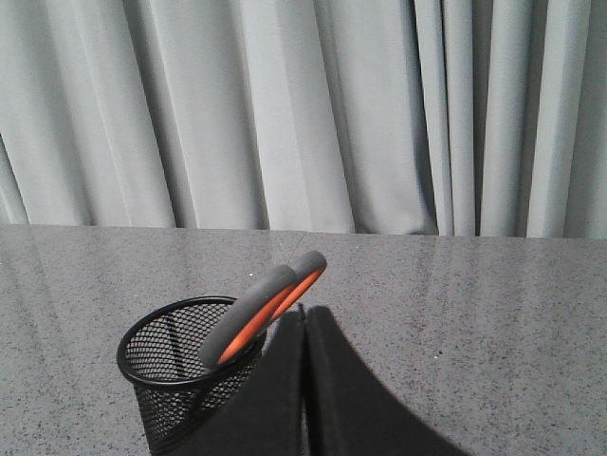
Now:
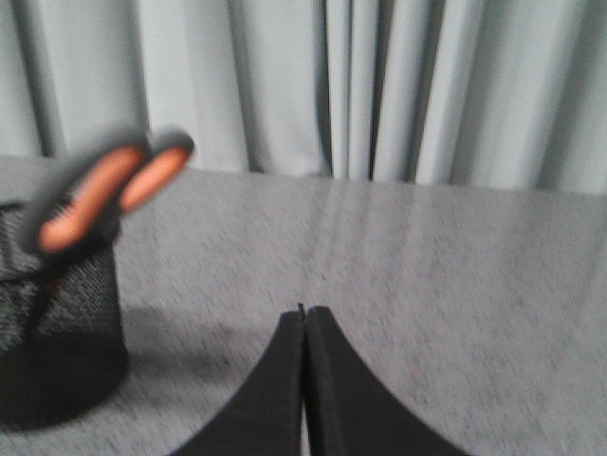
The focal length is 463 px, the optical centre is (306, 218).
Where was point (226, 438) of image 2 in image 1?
on the gripper
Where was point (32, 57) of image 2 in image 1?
[167, 144]
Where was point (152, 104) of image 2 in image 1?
[266, 177]
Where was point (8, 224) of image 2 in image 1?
[175, 320]
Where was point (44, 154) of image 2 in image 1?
[177, 224]
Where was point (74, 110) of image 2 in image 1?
[201, 187]
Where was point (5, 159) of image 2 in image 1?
[147, 231]
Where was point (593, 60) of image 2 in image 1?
out of view
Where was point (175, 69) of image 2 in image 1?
[286, 146]
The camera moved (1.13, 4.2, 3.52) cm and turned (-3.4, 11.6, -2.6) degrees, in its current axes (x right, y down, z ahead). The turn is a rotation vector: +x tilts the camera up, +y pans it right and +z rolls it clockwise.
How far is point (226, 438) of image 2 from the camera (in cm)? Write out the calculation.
Match in image 1: it moves with the camera, so can't triangulate
Depth ~ 6.4 cm
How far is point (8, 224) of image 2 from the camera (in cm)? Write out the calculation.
Match in image 1: (175, 320)
Lens distortion: small
Corrected for the turn = (175, 320) rotated by (3.4, -11.6, 2.6) degrees = (64, 290)
Shift in y = 290 - 224 = 66 px
Pixels from centre = 290 - 218 = 72 px
Depth = (focal length * move down - pixels from centre * move ahead) / shift = (463 * 4.2 - 72 * 3.52) / 66 = (1944.6 - 253.44) / 66 = 1691.16 / 66 = 25.6 cm
